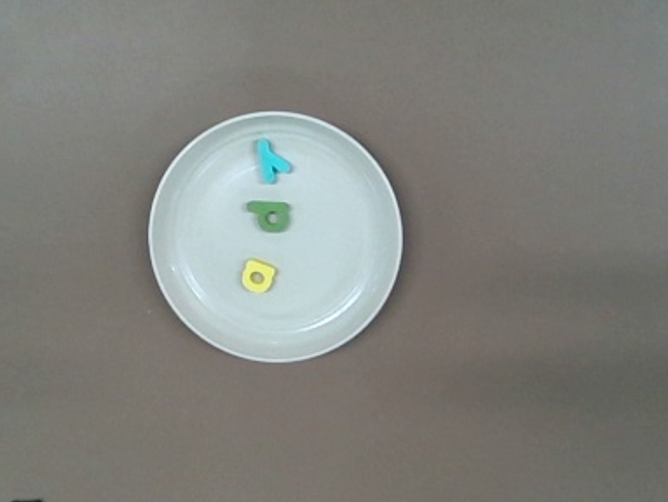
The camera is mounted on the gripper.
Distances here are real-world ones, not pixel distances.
What's the length of the vector from pixel 339,441 to pixel 288,429?
They're about 0.045 m apart.
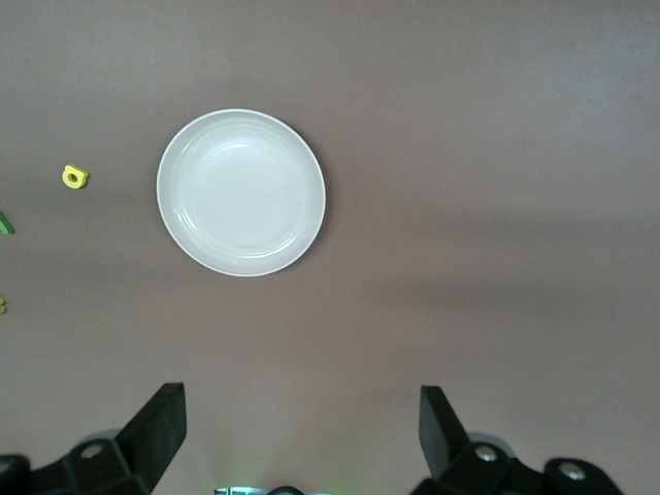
What's the length of the vector from pixel 638,24 to pixel 268,110?
They're about 0.414 m apart.
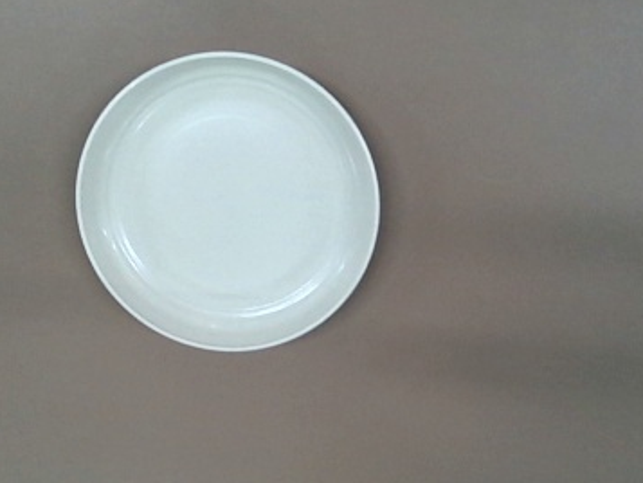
What's the length of the vector from pixel 397,224 to pixel 303,474?
They're about 0.210 m apart.
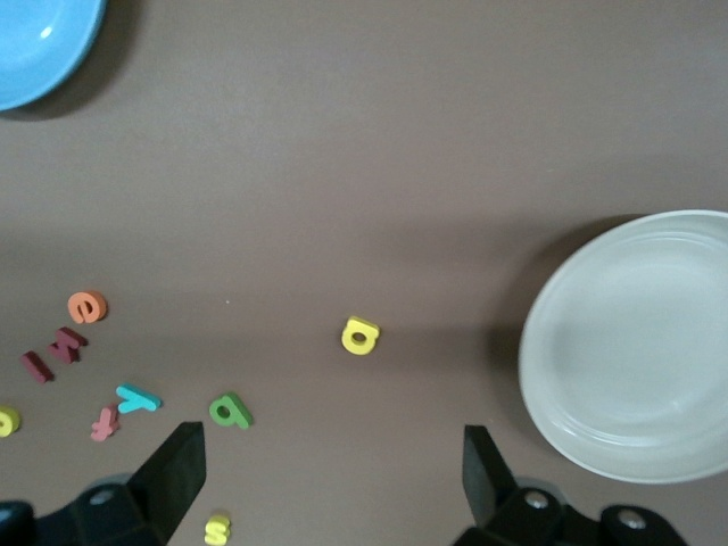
What's the length of the vector from pixel 438,149 to pixel 273,379?
They're about 0.214 m apart.
